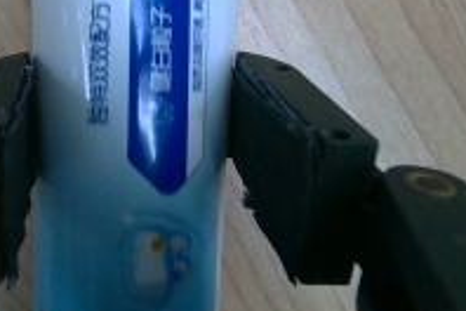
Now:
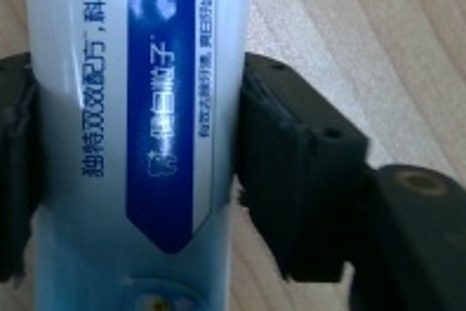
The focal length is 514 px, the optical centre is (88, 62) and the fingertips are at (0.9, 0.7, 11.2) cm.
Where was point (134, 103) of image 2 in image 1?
[136, 59]
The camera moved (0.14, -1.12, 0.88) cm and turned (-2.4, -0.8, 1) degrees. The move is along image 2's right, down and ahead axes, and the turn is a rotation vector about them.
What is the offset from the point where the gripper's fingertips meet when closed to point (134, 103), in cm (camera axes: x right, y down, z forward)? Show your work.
Match in image 1: (136, 59)
Lens distortion: small
Without the rotation = (136, 59) rotated by (2.4, 0.8, -1) degrees = (143, 37)
Parallax in y = 37 - 103 = -66 px
Pixels from centre = 37 - 62 = -25 px
Depth = (focal length * move down - pixels from centre * move ahead) / parallax = (514 * (-1.12) - (-25) * 0.88) / (-66) = (-575.68 - (-22)) / (-66) = -553.68 / (-66) = 8.4 cm
Right of the camera = (x - centre x) * depth / focal length = (134 - 88) * 8.4 / 514 = 0.8 cm
Down from the camera = (y - centre y) * depth / focal length = (103 - 62) * 8.4 / 514 = 0.7 cm
Offset = (right, down, depth) - fingertips = (0.8, 0.7, 8.4) - (0.9, 0.7, 11.2) = (-0.1, 0.0, -2.8) cm
Between the fingers? maybe
